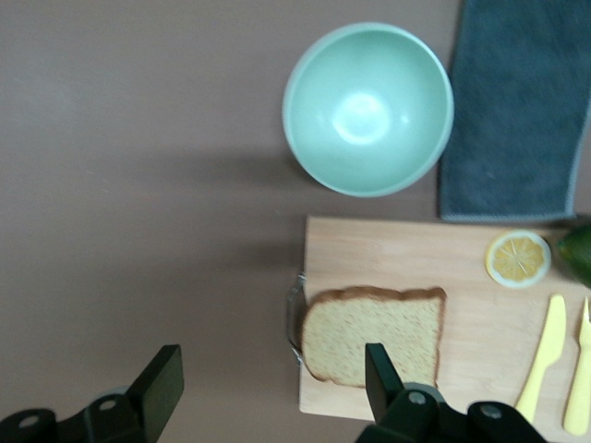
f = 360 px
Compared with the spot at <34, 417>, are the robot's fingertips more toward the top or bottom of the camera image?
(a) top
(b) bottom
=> (a) top
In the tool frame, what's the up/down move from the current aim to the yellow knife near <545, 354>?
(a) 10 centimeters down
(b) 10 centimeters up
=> (a) 10 centimeters down
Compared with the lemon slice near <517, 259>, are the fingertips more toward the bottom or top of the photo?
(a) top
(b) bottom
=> (b) bottom
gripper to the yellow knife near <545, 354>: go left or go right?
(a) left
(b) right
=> (b) right
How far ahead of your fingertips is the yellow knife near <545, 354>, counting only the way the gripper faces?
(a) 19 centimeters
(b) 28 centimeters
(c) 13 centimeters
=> (a) 19 centimeters
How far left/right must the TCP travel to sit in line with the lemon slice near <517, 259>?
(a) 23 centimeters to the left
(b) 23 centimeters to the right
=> (b) 23 centimeters to the right
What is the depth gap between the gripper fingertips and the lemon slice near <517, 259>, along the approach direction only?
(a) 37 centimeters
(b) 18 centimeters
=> (b) 18 centimeters
